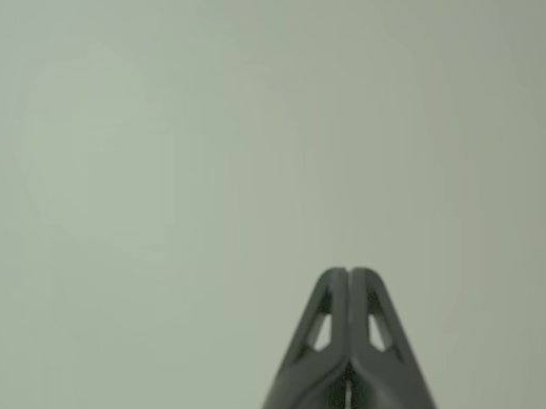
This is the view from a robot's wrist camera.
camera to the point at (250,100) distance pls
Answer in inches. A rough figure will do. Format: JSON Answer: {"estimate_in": 28}
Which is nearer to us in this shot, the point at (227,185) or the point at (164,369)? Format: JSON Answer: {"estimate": "point at (227,185)"}
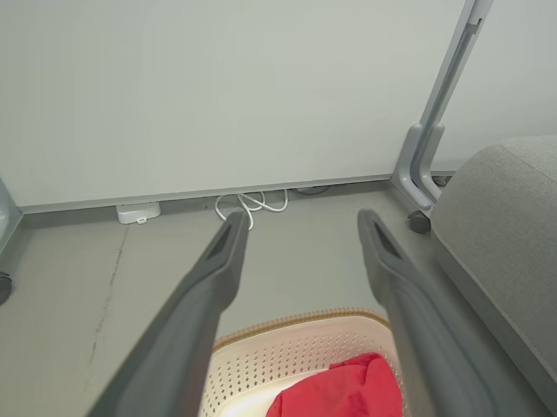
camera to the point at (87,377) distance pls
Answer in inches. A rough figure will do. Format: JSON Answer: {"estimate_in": 19}
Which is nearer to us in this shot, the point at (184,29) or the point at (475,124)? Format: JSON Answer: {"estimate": "point at (184,29)"}
